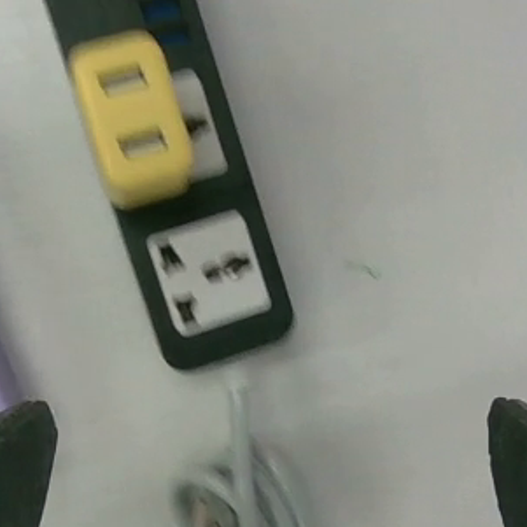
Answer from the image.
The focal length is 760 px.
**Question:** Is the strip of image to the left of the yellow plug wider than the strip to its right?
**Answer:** no

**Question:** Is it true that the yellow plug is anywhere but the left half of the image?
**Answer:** no

